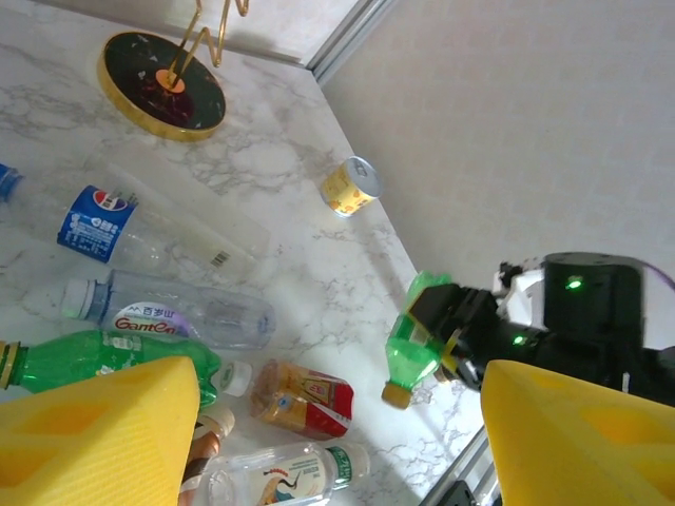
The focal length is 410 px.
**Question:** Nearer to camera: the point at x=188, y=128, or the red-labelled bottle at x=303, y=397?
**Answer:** The red-labelled bottle at x=303, y=397

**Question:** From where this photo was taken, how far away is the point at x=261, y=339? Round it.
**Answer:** 0.41 metres

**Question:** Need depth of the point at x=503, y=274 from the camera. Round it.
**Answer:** 0.44 metres

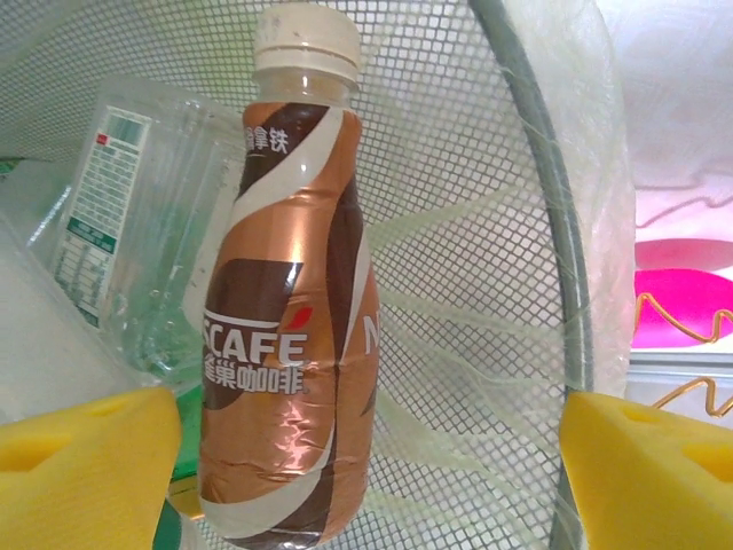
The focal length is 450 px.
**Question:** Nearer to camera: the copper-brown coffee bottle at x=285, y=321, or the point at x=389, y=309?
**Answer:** The copper-brown coffee bottle at x=285, y=321

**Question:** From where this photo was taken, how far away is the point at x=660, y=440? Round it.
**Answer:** 0.07 metres

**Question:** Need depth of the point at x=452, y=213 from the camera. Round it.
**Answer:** 0.15 metres

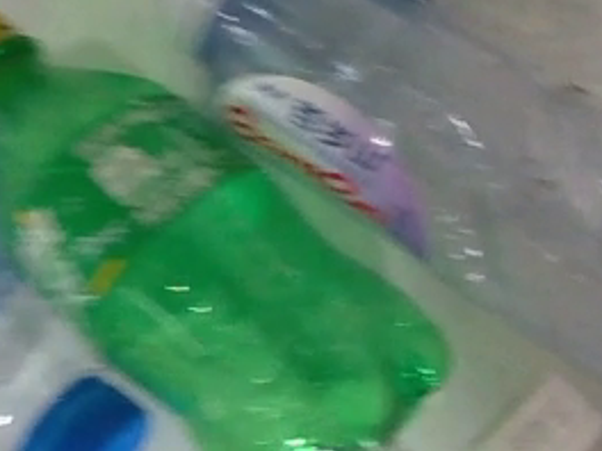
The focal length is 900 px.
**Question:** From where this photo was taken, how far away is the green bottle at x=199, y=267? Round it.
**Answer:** 0.20 metres

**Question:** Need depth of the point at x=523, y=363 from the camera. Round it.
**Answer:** 0.24 metres

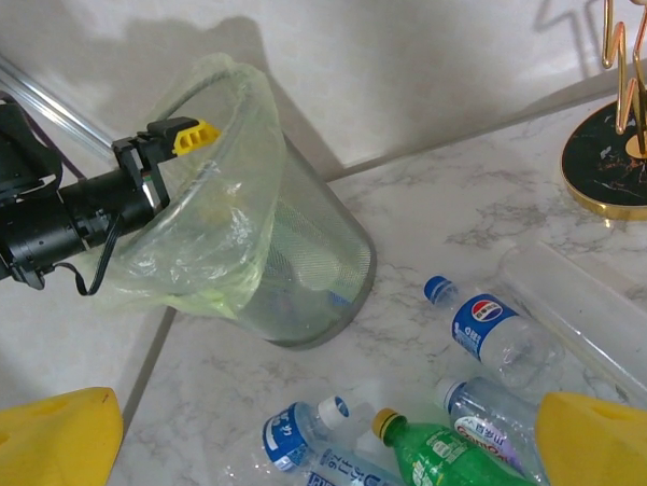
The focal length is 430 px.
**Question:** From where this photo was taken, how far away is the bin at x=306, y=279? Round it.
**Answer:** 0.48 metres

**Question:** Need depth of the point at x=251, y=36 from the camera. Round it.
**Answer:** 0.56 metres

